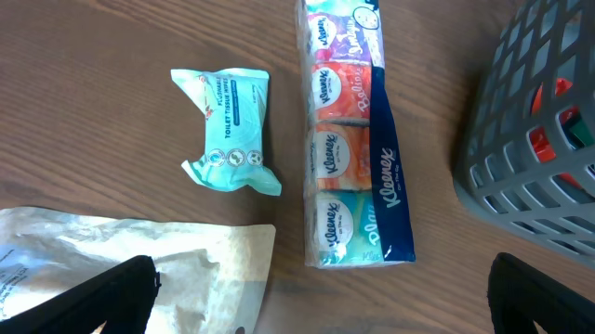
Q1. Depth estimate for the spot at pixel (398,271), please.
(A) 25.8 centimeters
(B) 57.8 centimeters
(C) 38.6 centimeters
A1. A

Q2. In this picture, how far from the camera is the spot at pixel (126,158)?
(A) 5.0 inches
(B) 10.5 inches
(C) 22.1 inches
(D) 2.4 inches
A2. B

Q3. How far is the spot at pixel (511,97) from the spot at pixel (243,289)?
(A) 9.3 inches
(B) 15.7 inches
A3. A

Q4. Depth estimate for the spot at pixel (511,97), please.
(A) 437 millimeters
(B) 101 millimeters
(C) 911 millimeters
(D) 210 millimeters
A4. D

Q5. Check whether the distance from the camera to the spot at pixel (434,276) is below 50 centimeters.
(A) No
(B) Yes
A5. B

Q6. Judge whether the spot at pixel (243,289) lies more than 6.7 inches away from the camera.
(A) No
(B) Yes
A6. B

